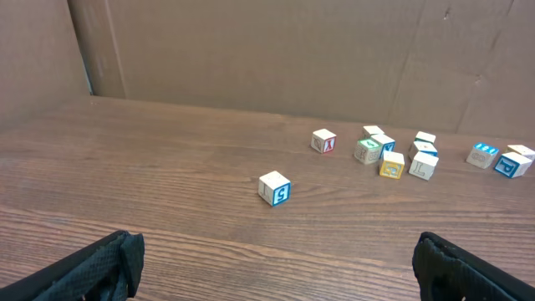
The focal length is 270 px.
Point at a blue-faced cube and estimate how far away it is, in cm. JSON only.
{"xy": [513, 163], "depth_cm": 43.0}
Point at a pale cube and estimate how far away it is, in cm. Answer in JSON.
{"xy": [323, 138], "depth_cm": 46.7}
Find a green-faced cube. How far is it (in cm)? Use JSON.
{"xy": [369, 149], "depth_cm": 44.2}
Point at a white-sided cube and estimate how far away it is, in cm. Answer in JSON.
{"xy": [273, 184], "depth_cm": 34.8}
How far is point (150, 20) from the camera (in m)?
0.591
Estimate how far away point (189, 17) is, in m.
0.569
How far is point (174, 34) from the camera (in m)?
0.594
